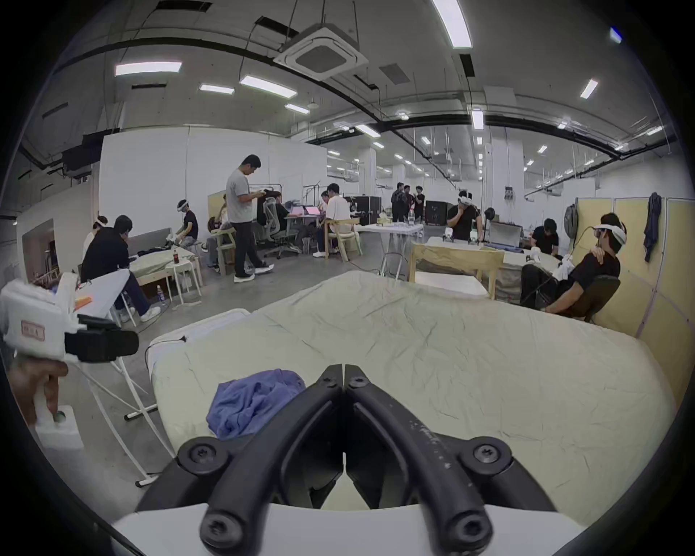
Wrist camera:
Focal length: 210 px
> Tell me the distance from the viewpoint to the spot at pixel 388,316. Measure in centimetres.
About 74.7 cm.
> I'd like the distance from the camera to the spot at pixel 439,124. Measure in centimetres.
About 453.9 cm.
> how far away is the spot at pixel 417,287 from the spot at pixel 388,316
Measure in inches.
About 13.5 in.
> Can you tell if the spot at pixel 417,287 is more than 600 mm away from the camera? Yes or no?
Yes.
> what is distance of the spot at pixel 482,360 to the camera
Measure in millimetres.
About 481 mm.
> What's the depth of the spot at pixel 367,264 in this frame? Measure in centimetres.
About 315.5 cm.
